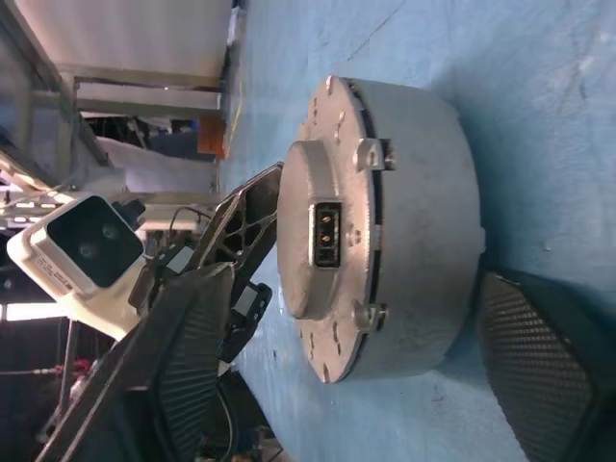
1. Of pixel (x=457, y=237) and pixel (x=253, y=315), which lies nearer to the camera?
Pixel (x=457, y=237)
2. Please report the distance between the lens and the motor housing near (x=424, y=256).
0.085 meters
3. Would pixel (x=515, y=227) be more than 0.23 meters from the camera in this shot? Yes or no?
No
